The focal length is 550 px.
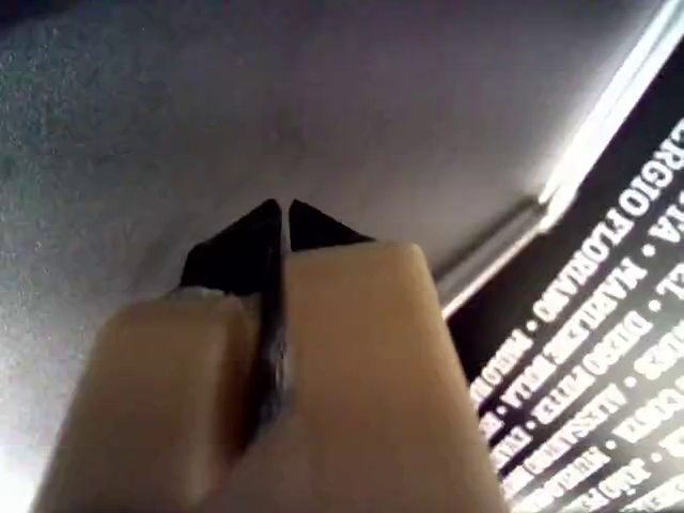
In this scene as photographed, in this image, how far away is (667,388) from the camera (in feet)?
2.12

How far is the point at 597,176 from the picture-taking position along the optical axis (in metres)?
0.60

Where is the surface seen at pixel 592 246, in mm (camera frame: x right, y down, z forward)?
(281, -38, 641)

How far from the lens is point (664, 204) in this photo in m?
0.57

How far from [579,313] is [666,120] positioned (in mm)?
256

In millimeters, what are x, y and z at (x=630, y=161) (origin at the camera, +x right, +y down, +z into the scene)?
(290, -122, 571)

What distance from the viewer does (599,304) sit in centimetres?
66.7

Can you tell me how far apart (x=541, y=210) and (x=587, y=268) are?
15.1cm

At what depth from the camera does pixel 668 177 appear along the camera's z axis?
1.813 ft

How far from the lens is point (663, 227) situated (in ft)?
1.89

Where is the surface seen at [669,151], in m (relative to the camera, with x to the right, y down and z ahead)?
(0.315, -0.127, 0.541)

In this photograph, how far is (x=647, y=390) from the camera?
667mm

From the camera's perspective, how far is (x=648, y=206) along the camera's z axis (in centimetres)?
57.8

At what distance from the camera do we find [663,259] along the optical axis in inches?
23.23
